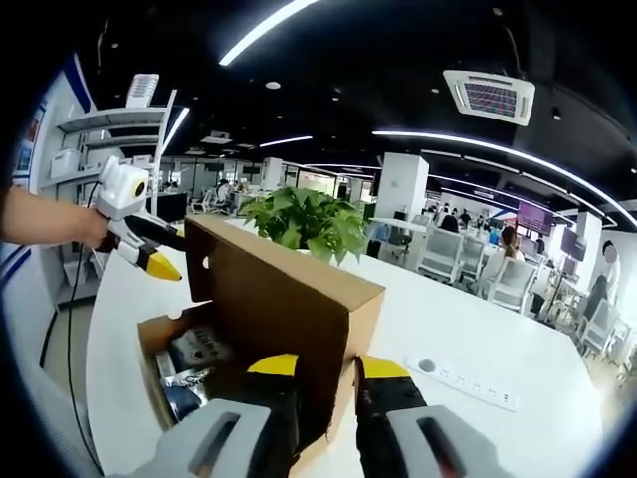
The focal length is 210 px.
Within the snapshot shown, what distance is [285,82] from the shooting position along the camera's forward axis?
2242 mm

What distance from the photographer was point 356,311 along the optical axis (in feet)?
0.305

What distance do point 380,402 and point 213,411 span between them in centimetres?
6.0

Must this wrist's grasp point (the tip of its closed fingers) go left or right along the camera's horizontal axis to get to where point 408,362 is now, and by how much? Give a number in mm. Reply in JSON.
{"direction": "right", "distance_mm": 158}

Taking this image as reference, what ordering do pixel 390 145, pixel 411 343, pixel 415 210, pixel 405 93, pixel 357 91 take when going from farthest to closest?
1. pixel 415 210
2. pixel 390 145
3. pixel 357 91
4. pixel 405 93
5. pixel 411 343

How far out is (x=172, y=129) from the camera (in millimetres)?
3215

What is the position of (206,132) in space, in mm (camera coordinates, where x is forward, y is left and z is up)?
(4315, 3301, 3437)

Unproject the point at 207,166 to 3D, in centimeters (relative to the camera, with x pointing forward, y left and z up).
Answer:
(542.2, 377.6, 289.1)

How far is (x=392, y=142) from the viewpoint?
455.1 centimetres

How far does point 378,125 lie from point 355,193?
251.5cm

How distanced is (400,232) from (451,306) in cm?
412.1

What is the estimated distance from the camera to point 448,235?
79.41 inches

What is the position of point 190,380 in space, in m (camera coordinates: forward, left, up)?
(0.186, 0.168, -0.152)

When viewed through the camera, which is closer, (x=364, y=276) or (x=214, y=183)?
(x=364, y=276)

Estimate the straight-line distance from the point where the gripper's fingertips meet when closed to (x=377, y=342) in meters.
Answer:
0.353

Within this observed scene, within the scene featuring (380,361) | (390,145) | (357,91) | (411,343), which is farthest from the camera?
(390,145)

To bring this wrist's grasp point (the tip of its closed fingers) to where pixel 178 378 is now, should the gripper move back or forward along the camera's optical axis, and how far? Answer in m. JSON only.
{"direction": "forward", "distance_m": 0.053}

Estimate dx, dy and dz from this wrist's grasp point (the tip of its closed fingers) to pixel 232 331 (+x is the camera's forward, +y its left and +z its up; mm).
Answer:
(157, 155, -56)

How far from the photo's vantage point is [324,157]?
5793mm

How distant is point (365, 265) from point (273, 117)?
4314mm

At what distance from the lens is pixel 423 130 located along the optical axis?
3.140 m

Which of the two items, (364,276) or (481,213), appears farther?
(481,213)

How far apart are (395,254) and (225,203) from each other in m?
4.447

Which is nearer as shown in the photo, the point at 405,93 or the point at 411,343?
the point at 411,343

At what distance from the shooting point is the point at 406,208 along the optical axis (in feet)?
16.965

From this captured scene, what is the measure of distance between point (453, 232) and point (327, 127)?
3.686m

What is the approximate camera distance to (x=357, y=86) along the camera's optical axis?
2208mm
